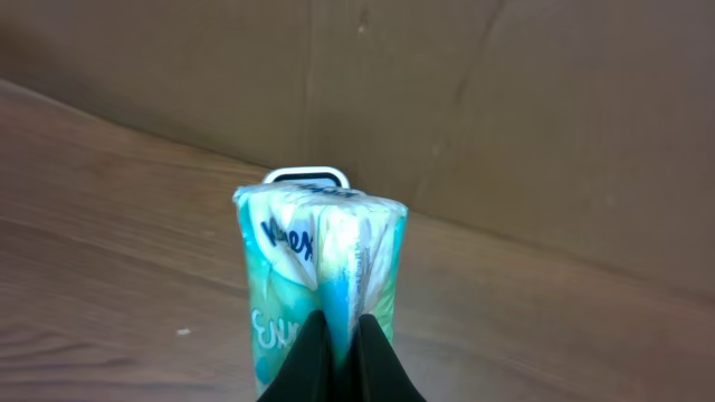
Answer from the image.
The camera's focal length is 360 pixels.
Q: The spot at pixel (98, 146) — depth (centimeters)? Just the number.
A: 46.7
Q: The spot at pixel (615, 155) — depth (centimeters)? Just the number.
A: 32.9
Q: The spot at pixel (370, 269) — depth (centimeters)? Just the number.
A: 9.5
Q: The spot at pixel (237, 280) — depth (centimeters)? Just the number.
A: 38.7
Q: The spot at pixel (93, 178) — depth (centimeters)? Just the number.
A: 43.9
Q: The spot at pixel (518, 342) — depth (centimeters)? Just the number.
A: 38.8
